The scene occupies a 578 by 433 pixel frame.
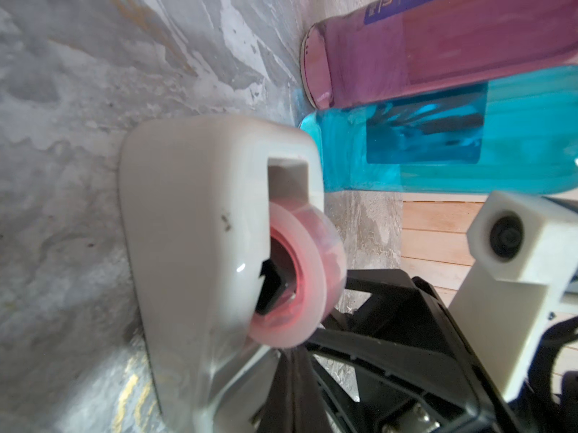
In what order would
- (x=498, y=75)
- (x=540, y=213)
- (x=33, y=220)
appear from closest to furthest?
1. (x=33, y=220)
2. (x=540, y=213)
3. (x=498, y=75)

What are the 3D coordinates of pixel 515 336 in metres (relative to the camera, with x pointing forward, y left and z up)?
(0.103, -0.099, -0.049)

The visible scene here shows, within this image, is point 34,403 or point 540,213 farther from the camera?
point 540,213

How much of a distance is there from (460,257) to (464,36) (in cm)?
53.9

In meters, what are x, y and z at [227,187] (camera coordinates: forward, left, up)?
(0.061, 0.015, 0.007)

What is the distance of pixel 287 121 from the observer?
0.501 ft

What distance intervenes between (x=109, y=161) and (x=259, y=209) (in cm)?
5.3

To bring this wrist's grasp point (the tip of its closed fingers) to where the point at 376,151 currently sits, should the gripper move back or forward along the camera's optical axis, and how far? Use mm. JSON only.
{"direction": "forward", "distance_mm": 50}

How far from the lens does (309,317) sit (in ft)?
0.253

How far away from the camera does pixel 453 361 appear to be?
104mm

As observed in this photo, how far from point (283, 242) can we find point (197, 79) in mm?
75

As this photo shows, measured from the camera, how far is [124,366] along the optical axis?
0.085 m

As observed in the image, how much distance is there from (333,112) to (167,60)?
0.334 ft

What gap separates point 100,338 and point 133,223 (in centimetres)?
3.7

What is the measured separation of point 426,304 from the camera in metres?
0.138

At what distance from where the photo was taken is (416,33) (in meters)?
0.126

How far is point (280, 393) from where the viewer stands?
70mm

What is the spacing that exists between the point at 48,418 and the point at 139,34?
0.115 meters

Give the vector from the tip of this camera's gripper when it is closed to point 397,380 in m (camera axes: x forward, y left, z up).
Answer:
(0.005, -0.044, -0.012)

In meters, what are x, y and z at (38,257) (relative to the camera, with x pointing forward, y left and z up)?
(0.067, 0.068, -0.011)

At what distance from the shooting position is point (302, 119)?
167 mm

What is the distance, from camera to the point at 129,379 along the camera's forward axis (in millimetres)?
87

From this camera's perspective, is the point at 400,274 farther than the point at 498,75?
Yes

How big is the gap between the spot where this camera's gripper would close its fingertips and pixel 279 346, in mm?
18

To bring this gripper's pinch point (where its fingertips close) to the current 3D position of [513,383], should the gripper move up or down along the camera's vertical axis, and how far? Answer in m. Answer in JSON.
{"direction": "down", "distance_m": 0.018}

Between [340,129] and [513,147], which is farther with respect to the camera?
[340,129]

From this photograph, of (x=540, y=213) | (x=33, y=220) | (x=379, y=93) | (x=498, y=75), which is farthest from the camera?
(x=379, y=93)
